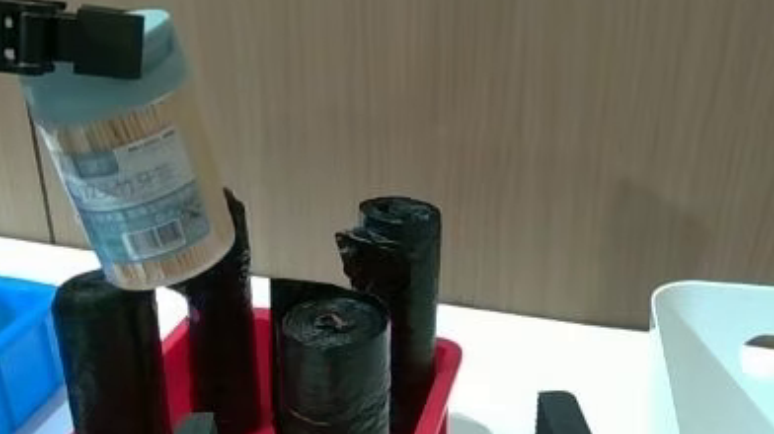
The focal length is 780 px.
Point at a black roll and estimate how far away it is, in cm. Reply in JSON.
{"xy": [107, 326], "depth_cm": 33.5}
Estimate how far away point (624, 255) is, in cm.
59.6
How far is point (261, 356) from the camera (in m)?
0.505
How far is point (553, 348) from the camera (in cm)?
59.7
